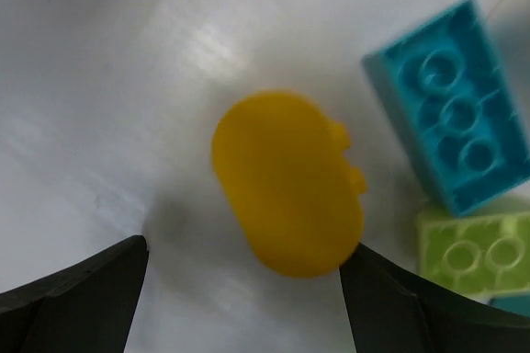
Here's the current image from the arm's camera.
**Question:** As the camera sees it, are both 'the gripper isn't right of the lime lego at column 481, row 252' and 'the lime lego at column 481, row 252 isn't left of the gripper' true?
(A) no
(B) yes
**Answer:** B

**Question:** Which way should the teal lego at column 454, row 105 slide to reach the farther side edge of the photo, right or left?
(A) right
(B) left
**Answer:** B

